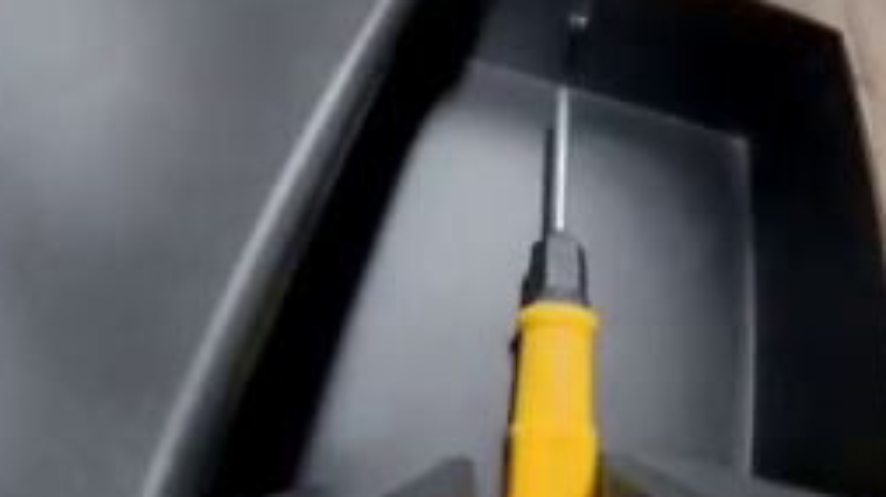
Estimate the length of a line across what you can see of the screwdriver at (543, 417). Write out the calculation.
True size ≈ 2.1 cm
Edge pixels: (507, 416), (595, 420)
Size in the image = √((595 − 507)² + (420 − 416)²) = 88 px
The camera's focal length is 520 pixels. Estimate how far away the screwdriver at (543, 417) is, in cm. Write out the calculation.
Distance = focal length × true size / size in the image = 520 × 2.1 / 88 = 12.4 cm
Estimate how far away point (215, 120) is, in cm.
8.3
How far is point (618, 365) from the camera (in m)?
0.134
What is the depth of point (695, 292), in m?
0.147
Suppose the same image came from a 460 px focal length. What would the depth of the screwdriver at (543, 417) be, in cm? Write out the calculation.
Distance = focal length × true size / size in the image = 460 × 2.1 / 88 = 11.0 cm
